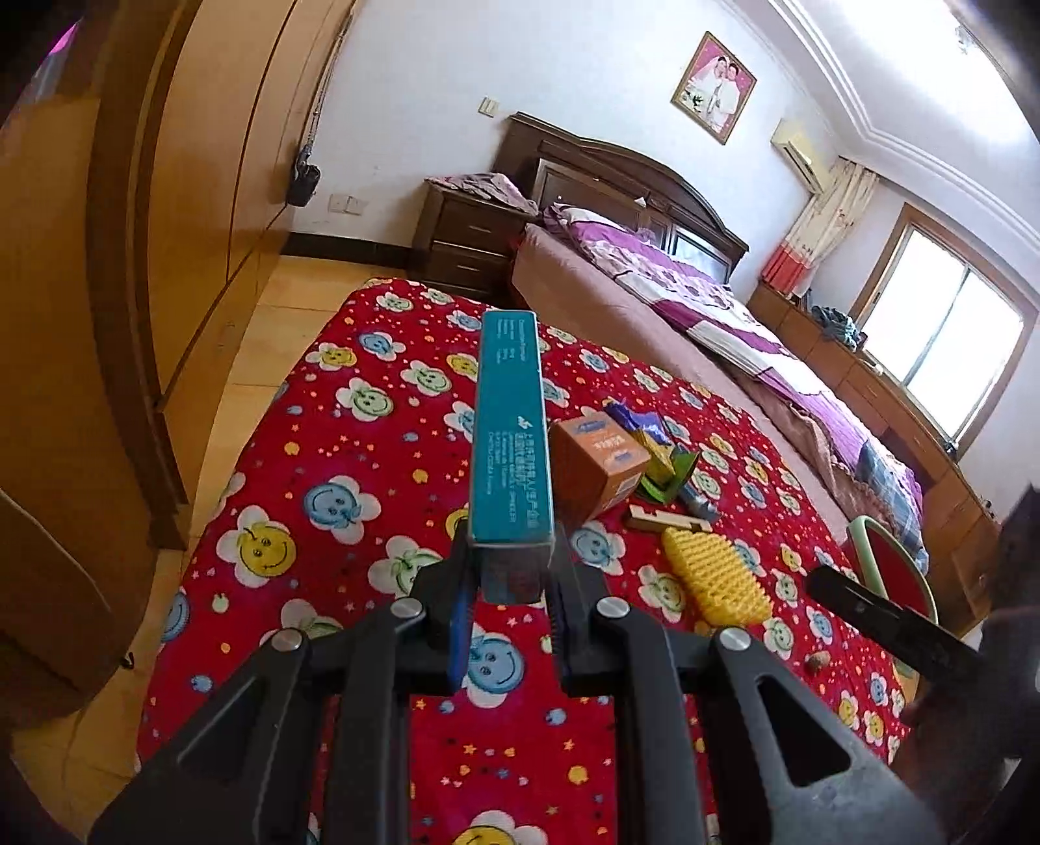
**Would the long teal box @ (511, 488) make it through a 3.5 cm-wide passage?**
yep

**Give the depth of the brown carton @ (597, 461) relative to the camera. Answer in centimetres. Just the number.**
21.4

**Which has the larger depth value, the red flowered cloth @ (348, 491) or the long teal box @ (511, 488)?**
red flowered cloth

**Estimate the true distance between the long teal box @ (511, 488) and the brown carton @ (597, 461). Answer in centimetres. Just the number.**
12.8

